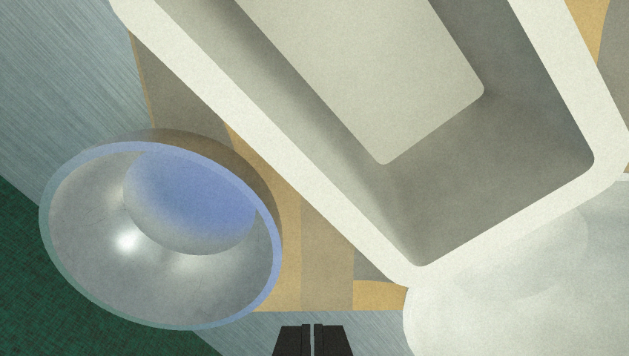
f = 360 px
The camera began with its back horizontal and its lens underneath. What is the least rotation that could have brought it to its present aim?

Roughly 29°.

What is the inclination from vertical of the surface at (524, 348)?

Roughly 38°.

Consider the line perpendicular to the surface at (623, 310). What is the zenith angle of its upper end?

Roughly 53°.

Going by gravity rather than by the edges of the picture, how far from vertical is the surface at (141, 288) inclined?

Roughly 12°.

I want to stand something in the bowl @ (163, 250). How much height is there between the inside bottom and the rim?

Roughly 3.1 centimetres.

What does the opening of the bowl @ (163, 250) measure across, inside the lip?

Roughly 8.0 centimetres.

